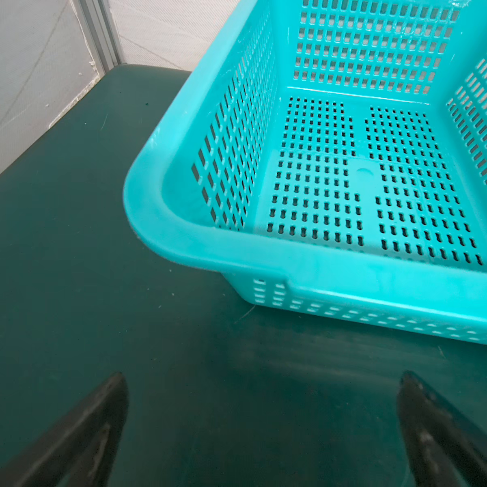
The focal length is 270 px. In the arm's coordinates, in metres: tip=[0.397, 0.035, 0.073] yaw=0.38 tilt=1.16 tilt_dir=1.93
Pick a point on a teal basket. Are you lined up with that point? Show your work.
Teal basket: at (399, 161)
Spot straight below the gripper: (254, 423)
Gap right in the picture ≈ 0.148 m
Gap up in the picture ≈ 0.209 m
Picture right, in the arm's axes = (cos(yaw), sin(yaw)) = (cos(0.38), sin(0.38)) = (0.929, 0.371)
Picture up, in the arm's axes = (-sin(yaw), cos(yaw)) = (-0.371, 0.929)
Move = gap right · picture right + gap up · picture up = 0.148 · (0.929, 0.371) + 0.209 · (-0.371, 0.929) = (0.060, 0.249) m
New position = tip + move = (0.397, 0.035) + (0.060, 0.249) = (0.457, 0.284) m
Distance to move = √(0.060² + 0.249²) = 0.256 m
Lined up (within 0.02 m)? 0.256 ≥ 0.02, so no
